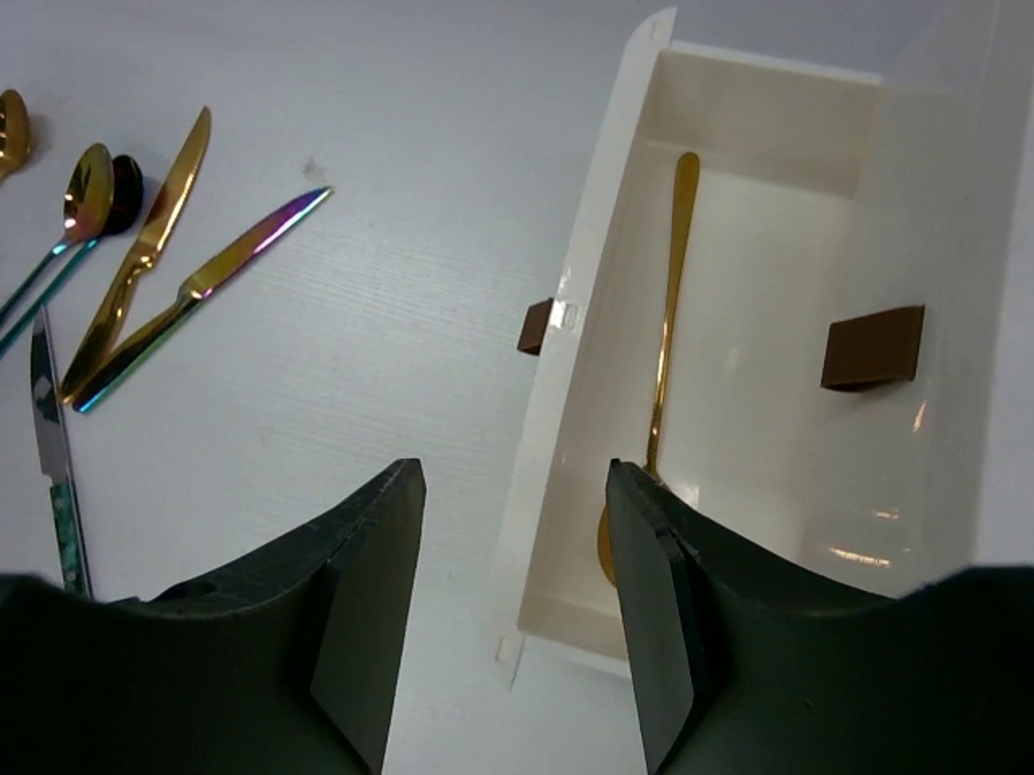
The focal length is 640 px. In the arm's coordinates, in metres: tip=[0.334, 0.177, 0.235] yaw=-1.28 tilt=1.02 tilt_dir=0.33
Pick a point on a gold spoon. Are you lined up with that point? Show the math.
Gold spoon: at (668, 323)
Spot straight below the gripper: (532, 479)
Error right in the image ≈ 0.062 m
Error up in the image ≈ 0.075 m
Image right, in the arm's axes = (cos(yaw), sin(yaw)) = (cos(-1.28), sin(-1.28)) = (0.287, -0.958)
Image up, in the arm's axes = (-sin(yaw), cos(yaw)) = (0.958, 0.287)
Move = error right × image right + error up × image up = 0.062 × (0.287, -0.958) + 0.075 × (0.958, 0.287) = (0.090, -0.038) m
New position = tip + move = (0.334, 0.177) + (0.090, -0.038) = (0.424, 0.139) m
Distance to move = √(0.090² + (-0.038)²) = 0.098 m
Lined up (within 0.02 m)? 0.098 ≥ 0.02, so no
